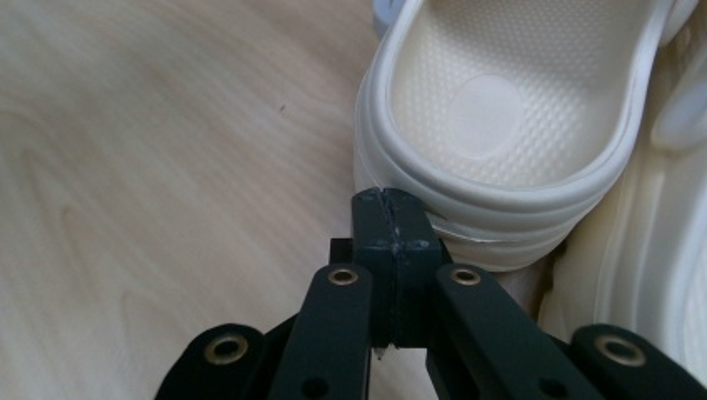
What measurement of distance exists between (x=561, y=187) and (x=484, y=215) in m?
0.019

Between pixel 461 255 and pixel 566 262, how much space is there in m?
0.064

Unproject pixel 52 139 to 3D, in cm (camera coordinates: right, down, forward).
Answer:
(-16.1, -3.3, 19.3)

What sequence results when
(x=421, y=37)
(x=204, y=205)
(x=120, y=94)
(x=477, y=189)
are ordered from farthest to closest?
(x=120, y=94) > (x=204, y=205) > (x=421, y=37) > (x=477, y=189)

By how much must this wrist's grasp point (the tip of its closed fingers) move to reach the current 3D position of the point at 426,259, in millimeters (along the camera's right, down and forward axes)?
(6, 6, -36)

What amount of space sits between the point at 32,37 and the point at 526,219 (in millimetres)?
306

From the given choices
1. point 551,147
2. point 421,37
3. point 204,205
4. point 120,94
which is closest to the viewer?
point 551,147

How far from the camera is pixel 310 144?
180 mm

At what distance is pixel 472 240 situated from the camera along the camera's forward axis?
9.7cm

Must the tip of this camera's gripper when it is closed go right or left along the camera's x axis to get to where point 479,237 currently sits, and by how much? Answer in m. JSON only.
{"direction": "right", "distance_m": 0.025}

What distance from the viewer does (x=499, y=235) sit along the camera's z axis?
0.309 ft

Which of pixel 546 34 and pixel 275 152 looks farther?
pixel 275 152

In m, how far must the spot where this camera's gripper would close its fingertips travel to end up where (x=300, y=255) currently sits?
0.055

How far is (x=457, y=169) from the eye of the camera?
11.5 centimetres

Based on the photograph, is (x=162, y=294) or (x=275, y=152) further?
(x=275, y=152)

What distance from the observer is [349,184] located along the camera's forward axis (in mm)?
169

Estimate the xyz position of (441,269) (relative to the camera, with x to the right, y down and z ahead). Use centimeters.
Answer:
(1.8, 1.4, 7.5)

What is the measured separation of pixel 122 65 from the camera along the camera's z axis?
0.214 metres

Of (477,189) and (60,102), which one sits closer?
(477,189)

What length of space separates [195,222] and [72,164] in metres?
0.081

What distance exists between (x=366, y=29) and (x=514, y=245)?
16.6cm

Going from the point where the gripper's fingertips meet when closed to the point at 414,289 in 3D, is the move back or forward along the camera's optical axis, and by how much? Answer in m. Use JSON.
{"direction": "back", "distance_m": 0.035}

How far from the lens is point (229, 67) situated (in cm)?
20.7

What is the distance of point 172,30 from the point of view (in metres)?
0.225

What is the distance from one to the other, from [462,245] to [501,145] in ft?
0.130

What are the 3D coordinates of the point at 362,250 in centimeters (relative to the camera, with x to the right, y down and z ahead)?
(0.2, 1.1, 7.7)

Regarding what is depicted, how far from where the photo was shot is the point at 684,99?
0.391 feet
